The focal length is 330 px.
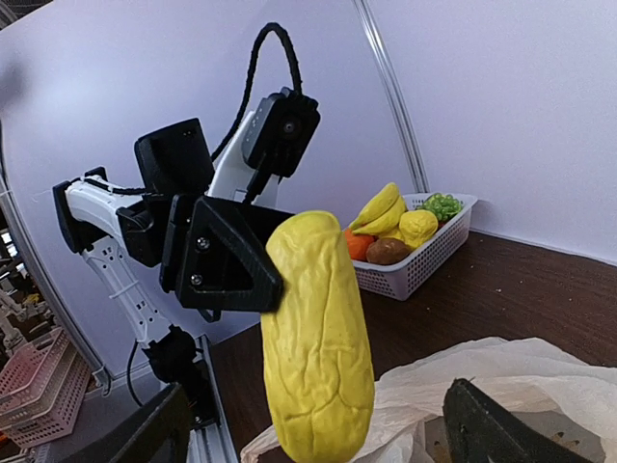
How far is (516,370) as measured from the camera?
0.726 ft

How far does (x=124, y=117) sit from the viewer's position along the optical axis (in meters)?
0.598

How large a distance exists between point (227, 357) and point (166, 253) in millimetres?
526

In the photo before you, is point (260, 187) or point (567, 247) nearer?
point (260, 187)

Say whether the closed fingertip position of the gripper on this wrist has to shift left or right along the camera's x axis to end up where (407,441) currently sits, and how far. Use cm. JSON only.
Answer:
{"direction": "right", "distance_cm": 7.8}

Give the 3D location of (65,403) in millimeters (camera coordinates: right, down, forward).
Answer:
(-558, 391, 515)

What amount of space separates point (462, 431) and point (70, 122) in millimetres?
790

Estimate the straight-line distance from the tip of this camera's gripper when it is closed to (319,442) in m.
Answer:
0.034

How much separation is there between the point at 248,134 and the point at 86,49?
2.155ft

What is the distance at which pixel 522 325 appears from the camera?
0.432 meters

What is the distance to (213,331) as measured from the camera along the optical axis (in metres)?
0.766

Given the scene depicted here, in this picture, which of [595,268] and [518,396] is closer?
[518,396]

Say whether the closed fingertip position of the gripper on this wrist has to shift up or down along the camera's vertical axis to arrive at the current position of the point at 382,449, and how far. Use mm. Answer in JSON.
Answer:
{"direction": "down", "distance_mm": 136}

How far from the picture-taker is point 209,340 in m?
0.766

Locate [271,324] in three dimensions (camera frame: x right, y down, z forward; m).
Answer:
(-0.018, 0.040, 0.134)

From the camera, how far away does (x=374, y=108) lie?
0.848 meters

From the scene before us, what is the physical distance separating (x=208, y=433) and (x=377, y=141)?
2.606 ft

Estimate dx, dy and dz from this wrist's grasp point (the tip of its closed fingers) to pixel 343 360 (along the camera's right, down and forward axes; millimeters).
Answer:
(10, -4, 28)

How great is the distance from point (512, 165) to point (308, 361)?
69.1 cm

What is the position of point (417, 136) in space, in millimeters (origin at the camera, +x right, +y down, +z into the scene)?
(295, -261, 864)

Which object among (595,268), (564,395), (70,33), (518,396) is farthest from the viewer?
(70,33)

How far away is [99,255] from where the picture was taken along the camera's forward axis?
0.444 m

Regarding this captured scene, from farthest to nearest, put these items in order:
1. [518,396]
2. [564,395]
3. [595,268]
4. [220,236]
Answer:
[595,268]
[518,396]
[564,395]
[220,236]

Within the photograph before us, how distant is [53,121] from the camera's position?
52.6 centimetres

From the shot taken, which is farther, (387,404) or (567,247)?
(567,247)

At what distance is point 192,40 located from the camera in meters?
0.625

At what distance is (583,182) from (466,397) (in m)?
0.626
